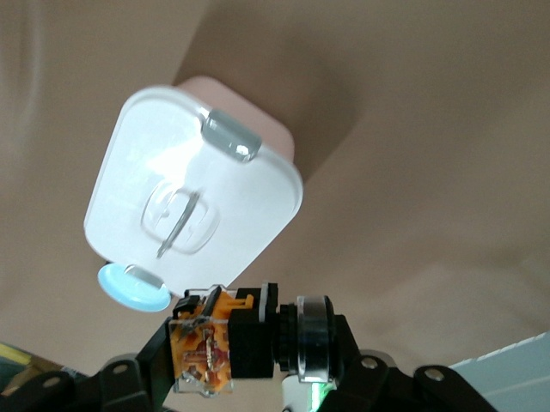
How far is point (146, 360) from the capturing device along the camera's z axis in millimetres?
117

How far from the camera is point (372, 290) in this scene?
28.19 inches

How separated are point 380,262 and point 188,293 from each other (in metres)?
0.56

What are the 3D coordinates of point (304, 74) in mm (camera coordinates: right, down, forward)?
(39, -185, 461)

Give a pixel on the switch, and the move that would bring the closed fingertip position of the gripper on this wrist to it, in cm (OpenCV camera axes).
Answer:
[207, 348], offset (-1.6, -0.4, -3.4)

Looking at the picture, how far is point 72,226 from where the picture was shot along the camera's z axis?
74.2cm

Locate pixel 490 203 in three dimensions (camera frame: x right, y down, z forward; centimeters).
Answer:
(34.9, -0.6, 53.9)

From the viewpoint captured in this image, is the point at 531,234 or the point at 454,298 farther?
the point at 454,298

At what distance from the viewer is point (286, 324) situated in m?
0.14

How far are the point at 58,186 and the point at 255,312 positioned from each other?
69.6 cm

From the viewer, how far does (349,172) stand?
0.55m

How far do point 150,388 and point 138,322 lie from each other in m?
0.96

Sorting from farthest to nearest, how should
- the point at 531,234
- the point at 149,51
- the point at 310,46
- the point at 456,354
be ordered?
the point at 456,354
the point at 531,234
the point at 149,51
the point at 310,46

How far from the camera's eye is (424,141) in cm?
49.3

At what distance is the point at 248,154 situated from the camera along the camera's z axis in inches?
14.68

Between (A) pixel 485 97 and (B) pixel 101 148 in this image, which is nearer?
(A) pixel 485 97

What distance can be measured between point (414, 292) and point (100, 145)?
2.236 ft

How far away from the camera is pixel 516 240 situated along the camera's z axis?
575 millimetres
